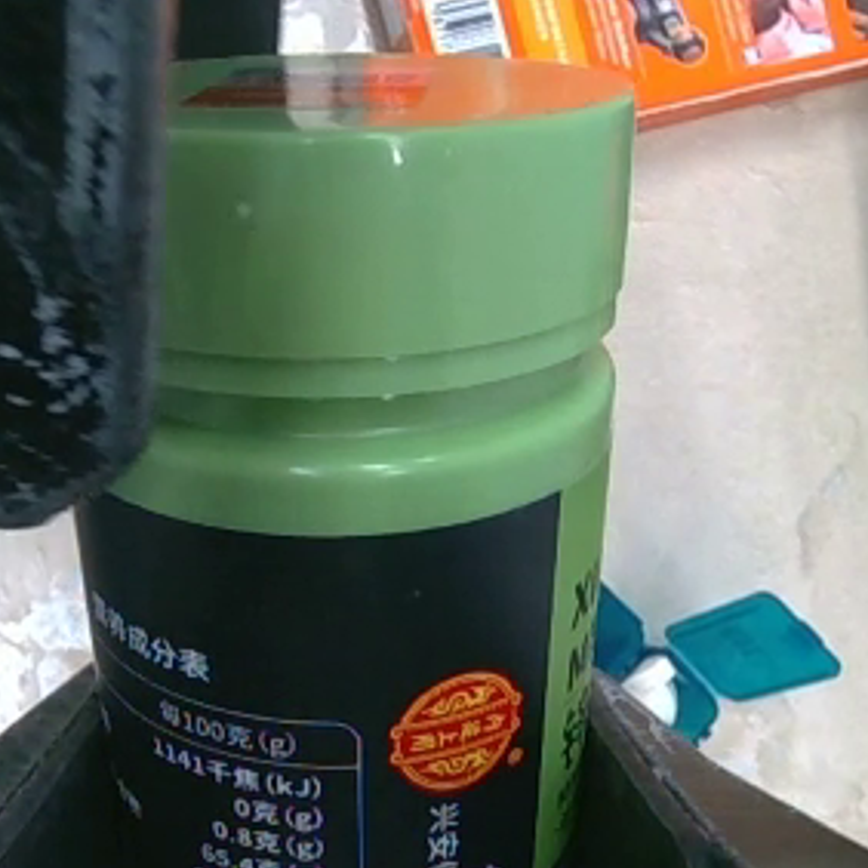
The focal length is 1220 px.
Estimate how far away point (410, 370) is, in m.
0.087
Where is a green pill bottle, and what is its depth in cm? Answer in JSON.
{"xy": [343, 564], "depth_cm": 9.3}
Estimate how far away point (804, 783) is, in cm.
34.3
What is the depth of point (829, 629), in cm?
34.3
